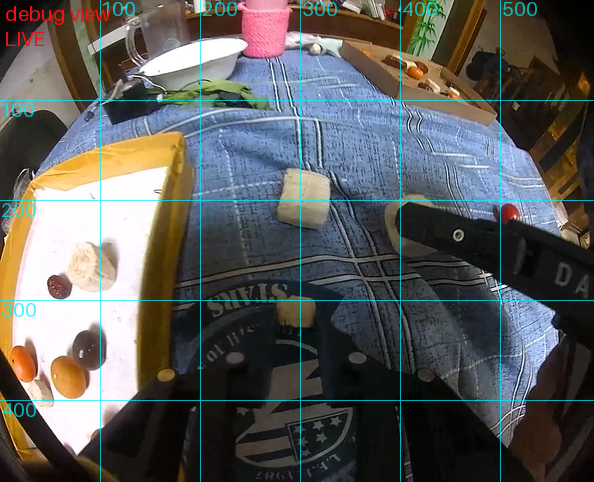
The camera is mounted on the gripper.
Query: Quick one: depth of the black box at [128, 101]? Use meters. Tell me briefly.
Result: Estimated at 0.16 metres.
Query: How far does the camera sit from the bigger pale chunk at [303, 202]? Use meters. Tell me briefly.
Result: 0.13 metres or so.
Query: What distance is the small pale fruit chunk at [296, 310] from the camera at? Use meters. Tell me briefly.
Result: About 0.12 metres from the camera.
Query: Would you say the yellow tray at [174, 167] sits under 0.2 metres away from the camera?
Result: yes
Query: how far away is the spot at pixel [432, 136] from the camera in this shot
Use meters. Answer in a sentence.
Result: It's 0.22 metres away.
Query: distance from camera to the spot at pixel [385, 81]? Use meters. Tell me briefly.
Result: About 0.24 metres.
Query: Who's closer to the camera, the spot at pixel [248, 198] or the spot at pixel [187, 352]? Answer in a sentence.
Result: I'd say the spot at pixel [187, 352].
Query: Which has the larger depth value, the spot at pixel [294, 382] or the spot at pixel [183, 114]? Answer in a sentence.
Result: The spot at pixel [183, 114] is the more distant one.
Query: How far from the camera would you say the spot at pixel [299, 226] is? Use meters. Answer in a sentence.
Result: I'd estimate 0.15 metres.
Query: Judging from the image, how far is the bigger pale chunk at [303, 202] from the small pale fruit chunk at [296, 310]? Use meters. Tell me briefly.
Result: Estimated: 0.06 metres.
